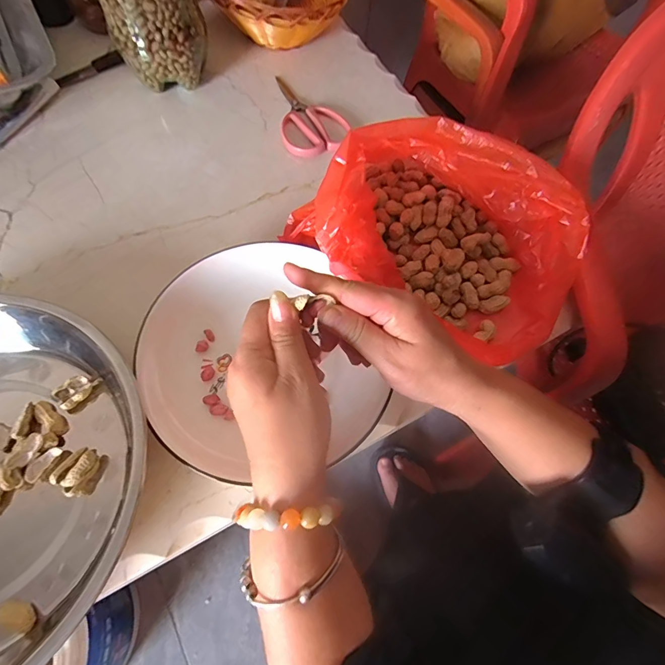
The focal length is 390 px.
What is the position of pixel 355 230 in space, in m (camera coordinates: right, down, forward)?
(0.019, -0.083, 0.318)

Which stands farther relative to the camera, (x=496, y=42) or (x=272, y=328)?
(x=496, y=42)

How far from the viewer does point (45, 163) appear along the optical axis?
0.420 m

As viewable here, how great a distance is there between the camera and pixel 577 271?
1.182 ft

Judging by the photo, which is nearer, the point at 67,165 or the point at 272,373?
the point at 272,373

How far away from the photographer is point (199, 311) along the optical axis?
33.8 centimetres

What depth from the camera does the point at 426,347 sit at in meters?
0.237

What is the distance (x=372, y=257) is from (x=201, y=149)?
26.0cm

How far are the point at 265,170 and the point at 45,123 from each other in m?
0.268

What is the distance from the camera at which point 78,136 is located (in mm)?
437

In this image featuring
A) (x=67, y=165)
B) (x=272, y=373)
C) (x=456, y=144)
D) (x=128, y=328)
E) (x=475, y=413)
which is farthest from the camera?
(x=67, y=165)

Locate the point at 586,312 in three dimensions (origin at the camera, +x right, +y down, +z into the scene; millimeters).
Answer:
(236, -19, 360)

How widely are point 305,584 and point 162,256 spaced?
0.303 m

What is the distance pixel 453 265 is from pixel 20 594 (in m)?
0.416

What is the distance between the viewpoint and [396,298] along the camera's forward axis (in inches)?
9.55

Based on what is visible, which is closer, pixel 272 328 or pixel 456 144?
pixel 272 328

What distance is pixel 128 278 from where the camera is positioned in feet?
1.136

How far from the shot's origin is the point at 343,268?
331 millimetres

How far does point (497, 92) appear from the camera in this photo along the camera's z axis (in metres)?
0.559

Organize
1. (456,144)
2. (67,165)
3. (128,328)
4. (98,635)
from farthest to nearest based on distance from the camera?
(98,635), (67,165), (456,144), (128,328)

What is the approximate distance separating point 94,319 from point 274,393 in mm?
185

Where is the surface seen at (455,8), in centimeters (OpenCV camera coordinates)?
(17.7, -46.5, 55.7)

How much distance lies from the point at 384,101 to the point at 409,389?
421mm
